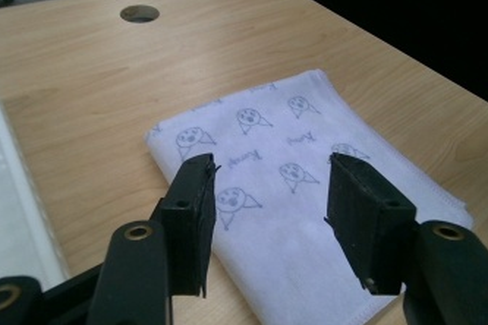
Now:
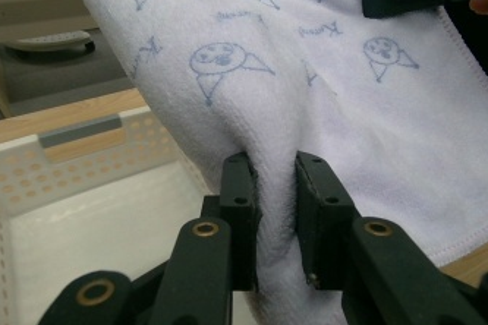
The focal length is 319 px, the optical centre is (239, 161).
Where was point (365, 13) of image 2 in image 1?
moved
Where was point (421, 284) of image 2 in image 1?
on the gripper
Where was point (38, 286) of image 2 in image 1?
out of view
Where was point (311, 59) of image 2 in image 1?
moved
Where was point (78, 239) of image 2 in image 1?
out of view
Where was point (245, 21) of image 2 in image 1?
moved
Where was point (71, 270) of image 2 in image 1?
out of view
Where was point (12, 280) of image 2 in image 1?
out of view
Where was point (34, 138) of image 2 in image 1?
out of view
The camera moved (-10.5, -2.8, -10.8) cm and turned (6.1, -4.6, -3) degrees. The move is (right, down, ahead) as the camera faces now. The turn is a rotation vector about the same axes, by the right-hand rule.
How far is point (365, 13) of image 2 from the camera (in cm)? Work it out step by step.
Match in image 1: it moved, so can't triangulate
Depth by eye ≈ 17.7 cm
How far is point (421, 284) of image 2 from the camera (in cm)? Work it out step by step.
Match in image 1: it moves with the camera, so can't triangulate
Depth by eye ≈ 5.3 cm
